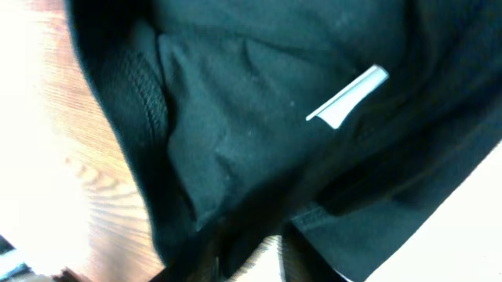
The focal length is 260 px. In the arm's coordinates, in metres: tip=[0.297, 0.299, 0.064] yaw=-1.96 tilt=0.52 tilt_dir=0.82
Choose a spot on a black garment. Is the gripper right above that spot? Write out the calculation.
Black garment: at (212, 71)
Going straight down, the gripper lands at: (302, 174)
Error right in the picture ≈ -0.065 m
Error up in the picture ≈ 0.059 m
Picture right, in the arm's axes = (cos(yaw), sin(yaw)) = (cos(-1.96), sin(-1.96)) = (-0.379, -0.925)
Picture up, in the arm's axes = (-sin(yaw), cos(yaw)) = (0.925, -0.379)
Move = error right × picture right + error up × picture up = -0.065 × (-0.379, -0.925) + 0.059 × (0.925, -0.379) = (0.079, 0.038) m
New position = tip + move = (0.297, 0.299) + (0.079, 0.038) = (0.376, 0.337) m
Distance to move = √(0.079² + 0.038²) = 0.088 m
Lined up (within 0.02 m)? 0.088 ≥ 0.02, so no
